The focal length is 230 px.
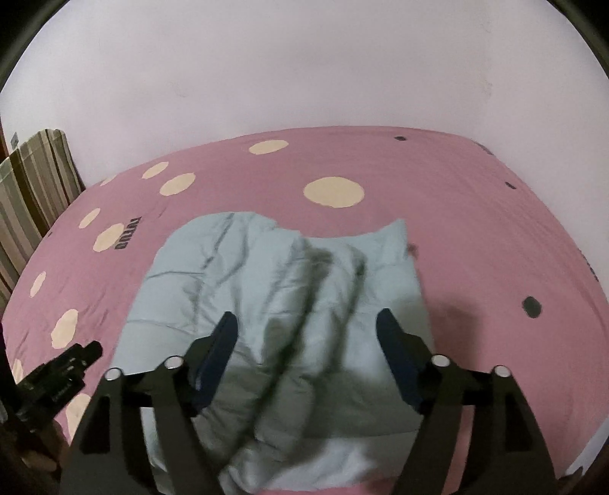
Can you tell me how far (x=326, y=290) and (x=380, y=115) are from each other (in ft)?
2.125

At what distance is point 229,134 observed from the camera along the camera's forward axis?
2.049 ft

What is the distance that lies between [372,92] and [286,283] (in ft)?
2.138

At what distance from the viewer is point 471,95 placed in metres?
0.482

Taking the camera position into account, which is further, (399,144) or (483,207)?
(399,144)

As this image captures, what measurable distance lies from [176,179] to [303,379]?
55.9 centimetres

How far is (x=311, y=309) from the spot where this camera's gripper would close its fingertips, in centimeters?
3.2

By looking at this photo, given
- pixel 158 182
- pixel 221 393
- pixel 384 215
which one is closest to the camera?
pixel 221 393

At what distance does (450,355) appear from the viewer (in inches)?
7.94

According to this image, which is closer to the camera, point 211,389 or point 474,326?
point 211,389

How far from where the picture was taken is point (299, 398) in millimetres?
116

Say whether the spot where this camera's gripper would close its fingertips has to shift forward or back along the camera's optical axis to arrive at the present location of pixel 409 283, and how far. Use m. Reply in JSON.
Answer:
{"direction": "forward", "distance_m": 0.057}

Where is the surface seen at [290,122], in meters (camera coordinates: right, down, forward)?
(-0.051, -0.385, 0.613)

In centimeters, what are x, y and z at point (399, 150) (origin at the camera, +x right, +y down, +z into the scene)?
(23.0, -25.4, 51.5)

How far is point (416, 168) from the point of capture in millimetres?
457

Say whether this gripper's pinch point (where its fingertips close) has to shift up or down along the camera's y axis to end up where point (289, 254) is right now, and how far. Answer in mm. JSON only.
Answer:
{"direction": "up", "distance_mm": 35}

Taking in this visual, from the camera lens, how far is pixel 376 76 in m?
0.499

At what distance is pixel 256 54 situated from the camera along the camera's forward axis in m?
0.444

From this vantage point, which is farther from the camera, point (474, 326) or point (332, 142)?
point (332, 142)

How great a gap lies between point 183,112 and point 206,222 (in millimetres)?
565

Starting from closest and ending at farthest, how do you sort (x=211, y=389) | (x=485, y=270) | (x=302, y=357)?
1. (x=211, y=389)
2. (x=302, y=357)
3. (x=485, y=270)

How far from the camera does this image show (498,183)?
1.408 feet

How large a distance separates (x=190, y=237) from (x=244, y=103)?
1.713 feet

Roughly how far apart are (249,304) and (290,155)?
1.449ft

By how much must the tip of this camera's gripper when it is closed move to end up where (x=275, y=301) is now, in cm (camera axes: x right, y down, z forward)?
(-2.2, -0.5, 1.6)

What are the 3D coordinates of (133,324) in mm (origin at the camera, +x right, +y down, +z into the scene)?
(-170, 71, 171)

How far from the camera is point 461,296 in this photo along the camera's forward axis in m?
0.248
